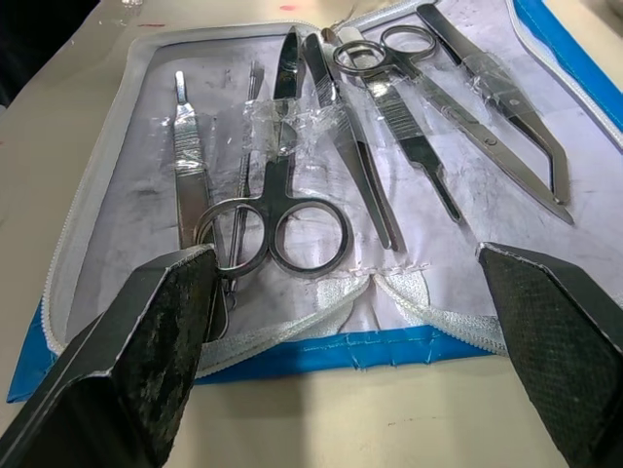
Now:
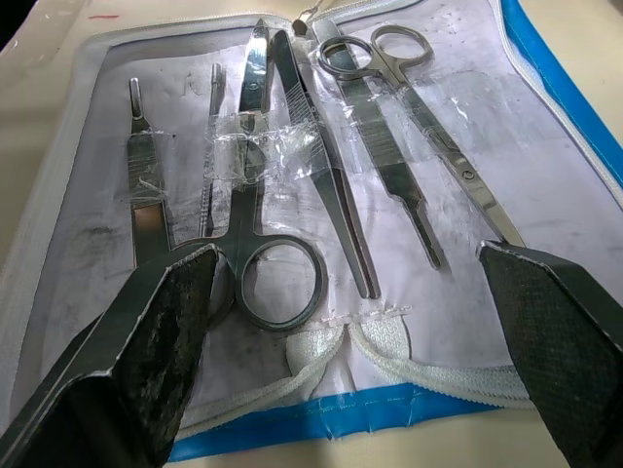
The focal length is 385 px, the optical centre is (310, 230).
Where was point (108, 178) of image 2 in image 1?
[155, 151]
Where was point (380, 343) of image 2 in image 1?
[401, 293]
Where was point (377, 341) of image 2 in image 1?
[399, 291]
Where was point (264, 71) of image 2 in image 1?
[296, 67]
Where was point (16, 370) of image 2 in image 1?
[72, 300]
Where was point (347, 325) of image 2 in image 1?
[372, 275]
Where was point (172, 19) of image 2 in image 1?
[214, 26]
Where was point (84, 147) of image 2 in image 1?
[134, 126]
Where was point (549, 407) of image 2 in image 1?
on the gripper
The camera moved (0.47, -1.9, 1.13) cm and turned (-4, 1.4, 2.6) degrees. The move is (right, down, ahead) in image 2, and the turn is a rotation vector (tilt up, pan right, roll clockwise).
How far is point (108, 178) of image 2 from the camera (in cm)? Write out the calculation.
Match in image 1: (155, 151)
Lens distortion: small
Corrected for the turn = (155, 151) rotated by (4, -1.4, -2.6) degrees = (137, 129)
Shift in y = 129 - 178 = -49 px
Pixels from centre = 129 - 230 = -101 px
Depth = (focal length * move down - pixels from centre * move ahead) / shift = (385 * (-1.9) - (-101) * 1.13) / (-49) = (-731.5 - (-114.13)) / (-49) = -617.37 / (-49) = 12.6 cm
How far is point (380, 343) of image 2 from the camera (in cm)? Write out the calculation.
Match in image 1: (401, 293)
Lens distortion: small
Corrected for the turn = (401, 293) rotated by (4, -1.4, -2.6) degrees = (393, 262)
Shift in y = 262 - 343 = -81 px
Pixels from centre = 262 - 230 = 32 px
Depth = (focal length * move down - pixels from centre * move ahead) / shift = (385 * (-1.9) - 32 * 1.13) / (-81) = (-731.5 - 36.16) / (-81) = -767.66 / (-81) = 9.5 cm
